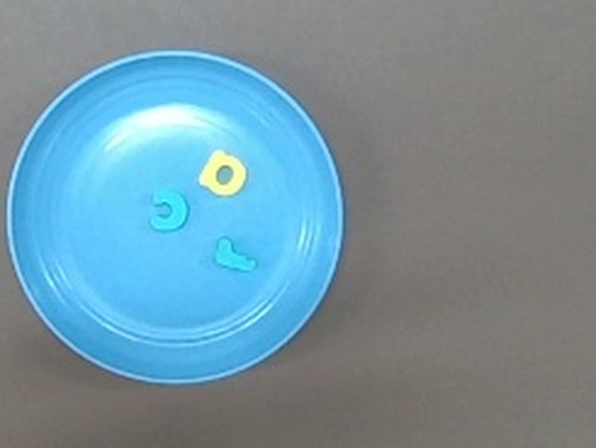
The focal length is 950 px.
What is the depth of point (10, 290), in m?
0.584
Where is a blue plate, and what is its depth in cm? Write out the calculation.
Position in the image: (176, 196)
Endpoints: (8, 216), (341, 216)
Span in the image = 341 - 8 = 333 px
True span ≈ 19.7 cm
Depth = focal length * true span / span in the image = 950 * 19.7 / 333 = 56.2 cm
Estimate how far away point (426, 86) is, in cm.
57.1
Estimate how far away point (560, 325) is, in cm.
59.2
